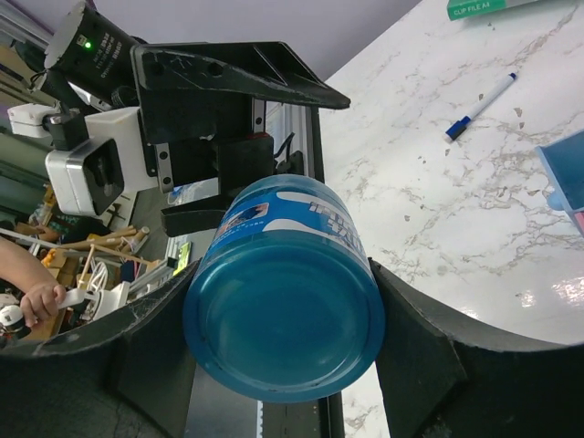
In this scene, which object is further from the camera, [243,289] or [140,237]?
[140,237]

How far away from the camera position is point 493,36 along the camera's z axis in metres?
0.498

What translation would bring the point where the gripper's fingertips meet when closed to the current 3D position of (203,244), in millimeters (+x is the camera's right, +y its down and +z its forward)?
(-222, 41, 764)

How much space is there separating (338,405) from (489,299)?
0.234 meters

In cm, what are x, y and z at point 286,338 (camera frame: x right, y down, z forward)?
(-0.1, 3.5, 10.6)

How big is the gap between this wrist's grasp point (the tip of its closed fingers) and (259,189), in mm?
35

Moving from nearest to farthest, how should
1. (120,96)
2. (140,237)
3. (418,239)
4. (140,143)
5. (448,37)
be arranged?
(140,143) → (120,96) → (418,239) → (448,37) → (140,237)

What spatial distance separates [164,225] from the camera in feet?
0.847

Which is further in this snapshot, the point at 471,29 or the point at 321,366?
the point at 471,29

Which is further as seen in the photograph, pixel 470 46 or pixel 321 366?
pixel 470 46

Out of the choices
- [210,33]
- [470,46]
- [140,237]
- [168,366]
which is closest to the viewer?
[168,366]

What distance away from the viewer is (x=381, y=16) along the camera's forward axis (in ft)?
2.368

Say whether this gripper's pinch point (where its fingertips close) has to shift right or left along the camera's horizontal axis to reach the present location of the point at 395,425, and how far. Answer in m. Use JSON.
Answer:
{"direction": "right", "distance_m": 0.033}

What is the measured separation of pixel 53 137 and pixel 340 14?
67.8 cm

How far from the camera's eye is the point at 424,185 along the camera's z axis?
0.488m

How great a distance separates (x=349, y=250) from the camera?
107mm

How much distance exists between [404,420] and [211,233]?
835mm

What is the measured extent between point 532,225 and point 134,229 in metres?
3.559

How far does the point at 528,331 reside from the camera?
33.8 cm

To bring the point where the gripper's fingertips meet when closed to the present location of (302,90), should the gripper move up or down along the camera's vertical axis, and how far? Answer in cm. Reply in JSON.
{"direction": "up", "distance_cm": 9.8}

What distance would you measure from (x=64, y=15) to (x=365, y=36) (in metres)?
0.620

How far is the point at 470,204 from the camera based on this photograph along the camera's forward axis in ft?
1.410

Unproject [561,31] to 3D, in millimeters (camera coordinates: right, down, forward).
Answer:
(327, -227, 427)

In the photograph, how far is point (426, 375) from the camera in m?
0.080

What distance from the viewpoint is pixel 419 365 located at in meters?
0.084

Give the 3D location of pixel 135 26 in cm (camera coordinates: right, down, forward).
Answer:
(-31.9, -40.0, 72.8)

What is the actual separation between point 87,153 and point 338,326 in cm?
18.2
